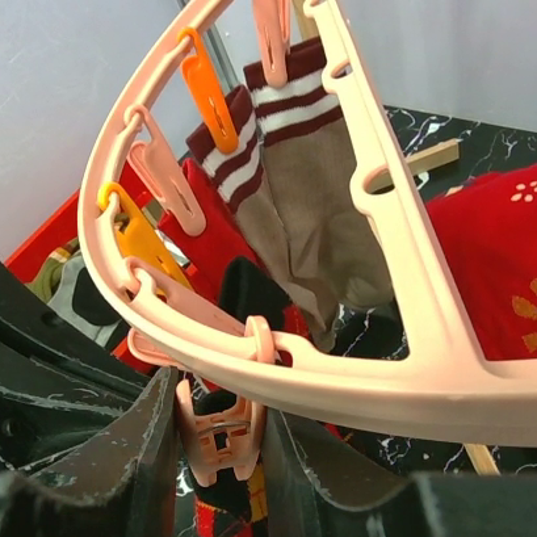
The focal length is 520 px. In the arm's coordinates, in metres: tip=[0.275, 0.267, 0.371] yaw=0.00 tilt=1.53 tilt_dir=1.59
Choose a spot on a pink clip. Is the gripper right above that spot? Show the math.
Pink clip: pixel (152, 154)
Going straight down, the gripper lands at: (223, 387)
Offset right in the image ≈ -0.034 m
Offset up in the image ≈ 0.129 m
Image right, in the arm's axes = (cos(yaw), sin(yaw)) = (cos(0.00), sin(0.00)) = (1.000, 0.000)
Image up, in the arm's axes = (-sin(yaw), cos(yaw)) = (0.000, 1.000)
Move = offset right · image right + offset up · image up = -0.034 · (1.000, 0.000) + 0.129 · (0.000, 1.000) = (-0.034, 0.129) m
Goal = tip + move = (0.275, 0.267) + (-0.034, 0.129) = (0.241, 0.396) m
Length of the move = √((-0.034)² + 0.129²) = 0.133 m
Lined up (within 0.02 m)? 0.133 ≥ 0.02, so no
